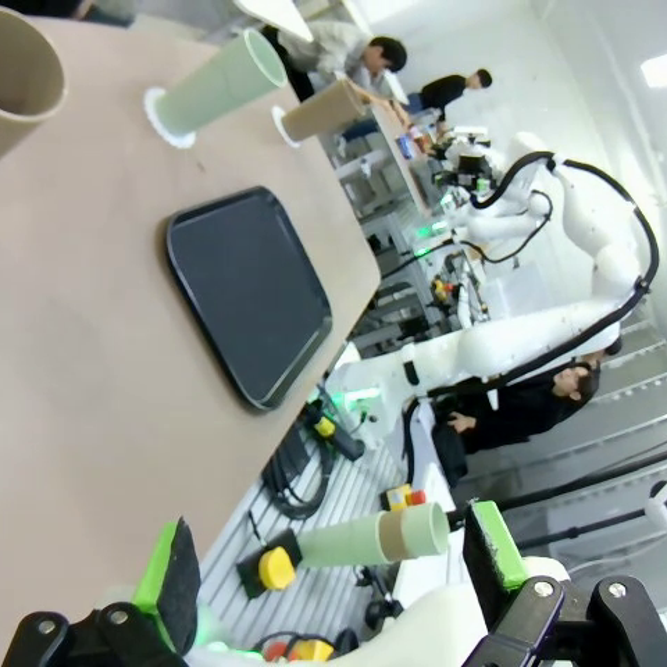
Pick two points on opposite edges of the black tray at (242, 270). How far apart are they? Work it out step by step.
Physical span ~ 26.2 cm
Edge pixels: (210, 203), (295, 377)
Span in pixels = sqrt((295 - 210)**2 + (377 - 203)**2) = 194 px
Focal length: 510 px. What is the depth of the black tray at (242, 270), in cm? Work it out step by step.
Distance from the camera = focal length * physical span / span in pixels = 510 * 26.2 / 194 = 68.9 cm
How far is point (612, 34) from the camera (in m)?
3.224
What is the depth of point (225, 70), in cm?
55.3
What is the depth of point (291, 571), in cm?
72.6
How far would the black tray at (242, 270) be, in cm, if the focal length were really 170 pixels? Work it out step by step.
Distance from the camera = focal length * physical span / span in pixels = 170 * 26.2 / 194 = 23.0 cm
